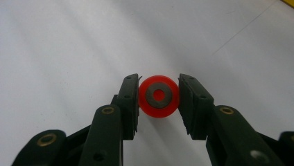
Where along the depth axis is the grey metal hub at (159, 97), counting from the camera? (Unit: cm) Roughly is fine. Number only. 9
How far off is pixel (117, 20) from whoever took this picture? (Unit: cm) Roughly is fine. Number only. 16
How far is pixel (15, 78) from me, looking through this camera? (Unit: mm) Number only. 143
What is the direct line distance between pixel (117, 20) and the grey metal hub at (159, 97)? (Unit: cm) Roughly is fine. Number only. 11
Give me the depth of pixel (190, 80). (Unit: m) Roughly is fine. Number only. 0.09
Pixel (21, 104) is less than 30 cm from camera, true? yes
